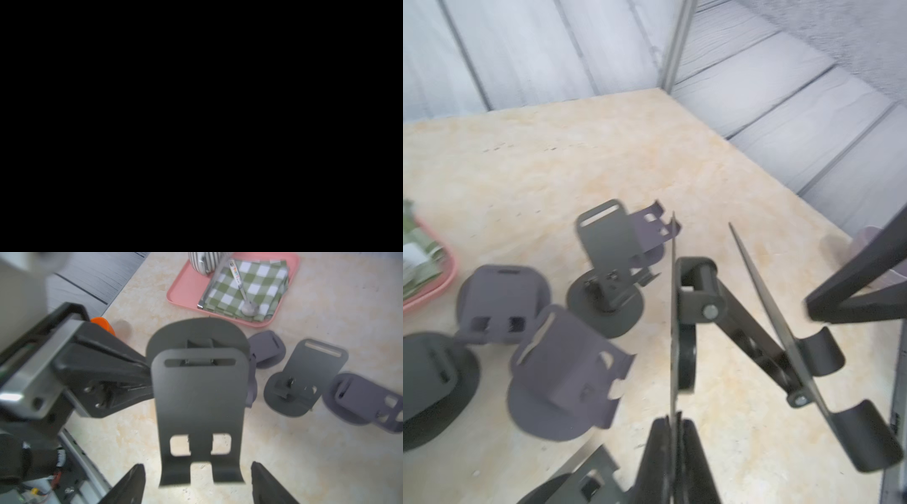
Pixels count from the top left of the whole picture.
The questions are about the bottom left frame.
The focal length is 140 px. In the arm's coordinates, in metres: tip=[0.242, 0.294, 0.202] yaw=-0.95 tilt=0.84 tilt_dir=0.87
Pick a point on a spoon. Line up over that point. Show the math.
Spoon: pixel (250, 309)
Going straight down, the gripper lands at: (226, 449)
Offset right in the picture ≈ 0.072 m
Offset up in the picture ≈ 0.277 m
Picture right, in the arm's axes = (cos(yaw), sin(yaw)) = (cos(-0.95), sin(-0.95)) = (0.582, -0.813)
Picture up, in the arm's axes = (-sin(yaw), cos(yaw)) = (0.813, 0.582)
Move = offset right × picture right + offset up × picture up = 0.072 × (0.582, -0.813) + 0.277 × (0.813, 0.582) = (0.267, 0.103) m
Goal = tip + move = (0.242, 0.294) + (0.267, 0.103) = (0.509, 0.397) m
Length of the move = √(0.267² + 0.103²) = 0.286 m
Lined up before moving (within 0.02 m)? 0.286 ≥ 0.02, so no
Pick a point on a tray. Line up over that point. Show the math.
Tray: pixel (291, 284)
Going straight down, the gripper lands at: (226, 449)
Offset right in the picture ≈ 0.168 m
Offset up in the picture ≈ 0.332 m
Picture right, in the arm's axes = (cos(yaw), sin(yaw)) = (cos(-0.95), sin(-0.95)) = (0.582, -0.813)
Picture up, in the arm's axes = (-sin(yaw), cos(yaw)) = (0.813, 0.582)
Move = offset right × picture right + offset up × picture up = 0.168 × (0.582, -0.813) + 0.332 × (0.813, 0.582) = (0.368, 0.057) m
Goal = tip + move = (0.242, 0.294) + (0.368, 0.057) = (0.610, 0.351) m
Length of the move = √(0.368² + 0.057²) = 0.372 m
Lined up before moving (within 0.02 m)? 0.372 ≥ 0.02, so no
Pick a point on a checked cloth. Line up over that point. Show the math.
Checked cloth: pixel (250, 280)
Going straight down, the gripper lands at: (226, 449)
Offset right in the picture ≈ 0.082 m
Offset up in the picture ≈ 0.357 m
Picture right, in the arm's axes = (cos(yaw), sin(yaw)) = (cos(-0.95), sin(-0.95)) = (0.582, -0.813)
Picture up, in the arm's axes = (-sin(yaw), cos(yaw)) = (0.813, 0.582)
Move = offset right × picture right + offset up × picture up = 0.082 × (0.582, -0.813) + 0.357 × (0.813, 0.582) = (0.338, 0.141) m
Goal = tip + move = (0.242, 0.294) + (0.338, 0.141) = (0.580, 0.435) m
Length of the move = √(0.338² + 0.141²) = 0.366 m
Lined up before moving (within 0.02 m)? 0.366 ≥ 0.02, so no
